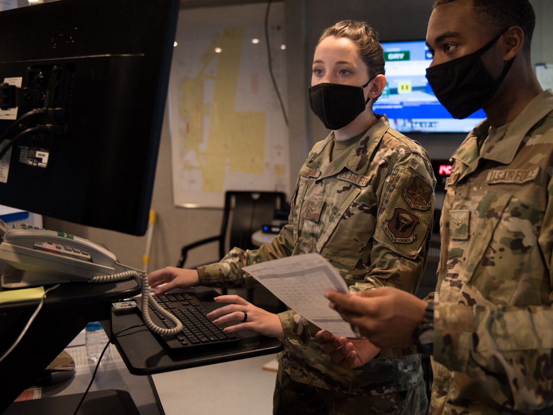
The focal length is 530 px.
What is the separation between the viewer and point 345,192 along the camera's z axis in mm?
1349

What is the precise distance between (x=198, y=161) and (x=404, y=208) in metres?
3.32

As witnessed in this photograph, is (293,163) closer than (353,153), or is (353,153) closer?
(353,153)

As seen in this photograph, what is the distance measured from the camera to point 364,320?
0.80 m

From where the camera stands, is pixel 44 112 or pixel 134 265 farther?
pixel 134 265

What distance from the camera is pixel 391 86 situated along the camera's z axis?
3533mm

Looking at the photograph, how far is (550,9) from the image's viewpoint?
3155 mm

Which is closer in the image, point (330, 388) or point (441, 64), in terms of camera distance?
point (441, 64)

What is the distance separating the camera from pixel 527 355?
75cm

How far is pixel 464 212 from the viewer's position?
0.98 m

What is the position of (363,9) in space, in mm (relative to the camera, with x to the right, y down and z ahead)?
(596, -1360, 3621)

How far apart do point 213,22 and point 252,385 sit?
2719 mm

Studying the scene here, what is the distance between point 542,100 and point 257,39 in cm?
337

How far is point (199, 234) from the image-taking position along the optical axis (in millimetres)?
4442

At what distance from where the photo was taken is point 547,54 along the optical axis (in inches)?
125

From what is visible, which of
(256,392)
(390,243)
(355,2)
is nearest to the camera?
(390,243)

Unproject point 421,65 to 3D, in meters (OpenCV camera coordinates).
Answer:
(0.95, -0.93, 3.44)

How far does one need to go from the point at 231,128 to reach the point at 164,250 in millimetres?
1194

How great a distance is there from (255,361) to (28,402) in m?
2.39

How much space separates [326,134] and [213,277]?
2627mm

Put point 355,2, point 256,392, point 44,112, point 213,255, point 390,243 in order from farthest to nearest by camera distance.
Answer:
point 213,255 > point 355,2 > point 256,392 > point 390,243 > point 44,112

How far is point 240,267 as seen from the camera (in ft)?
4.65

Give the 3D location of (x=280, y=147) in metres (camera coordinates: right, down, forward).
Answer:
(0.03, -0.46, 4.08)
